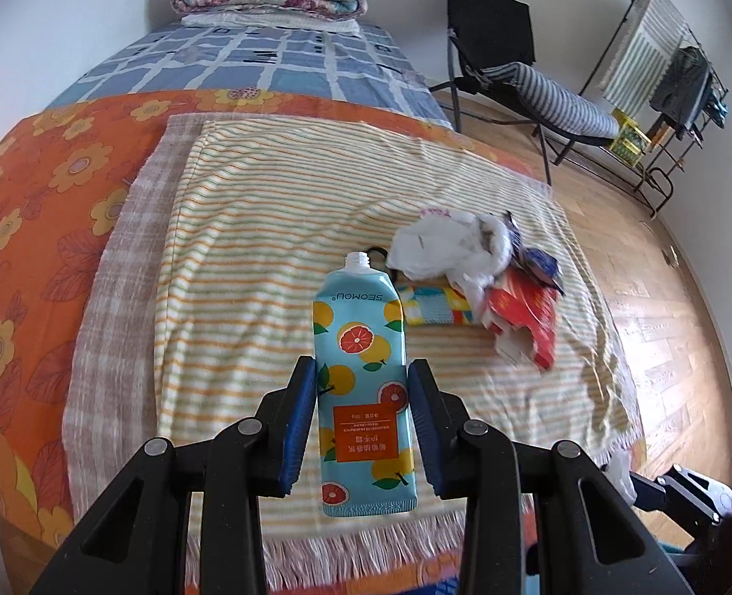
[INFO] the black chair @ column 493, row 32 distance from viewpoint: 100.8 centimetres
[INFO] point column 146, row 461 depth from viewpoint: 5.8 centimetres
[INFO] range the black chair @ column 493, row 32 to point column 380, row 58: 78.4 centimetres
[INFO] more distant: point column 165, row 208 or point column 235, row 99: Point column 235, row 99
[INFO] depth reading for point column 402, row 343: 12.4 centimetres
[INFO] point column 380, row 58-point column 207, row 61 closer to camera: Point column 207, row 61
